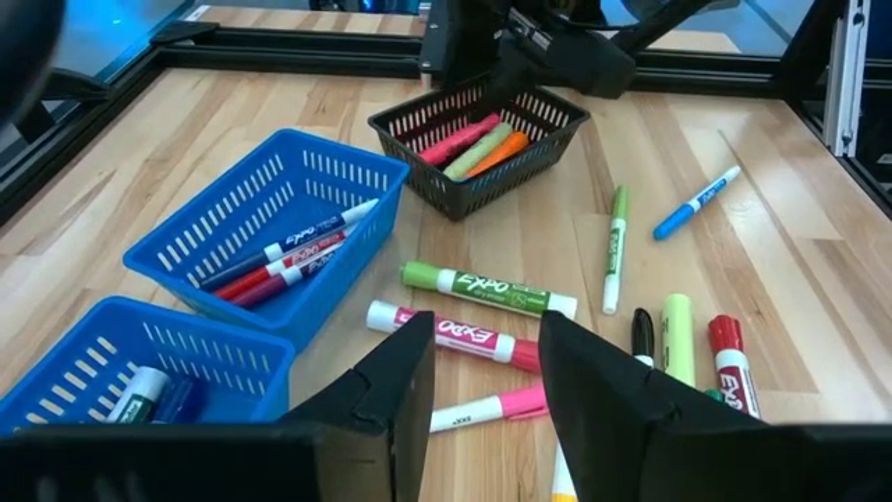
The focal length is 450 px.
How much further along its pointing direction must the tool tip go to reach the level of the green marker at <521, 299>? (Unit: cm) That'd be 17.3 cm.
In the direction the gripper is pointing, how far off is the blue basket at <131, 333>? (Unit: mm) That'd be 118 mm.
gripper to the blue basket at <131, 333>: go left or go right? Left, I think.
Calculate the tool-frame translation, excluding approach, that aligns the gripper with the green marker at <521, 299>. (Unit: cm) Shift 3.7 cm right and 7.3 cm down.
